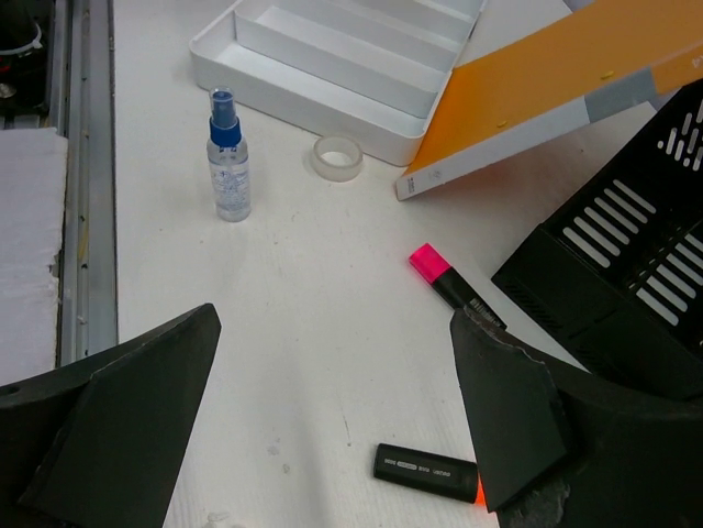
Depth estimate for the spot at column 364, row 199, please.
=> 43.8 centimeters
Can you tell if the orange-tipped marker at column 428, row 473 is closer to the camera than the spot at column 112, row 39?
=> yes
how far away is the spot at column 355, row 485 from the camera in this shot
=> 30.3 centimeters
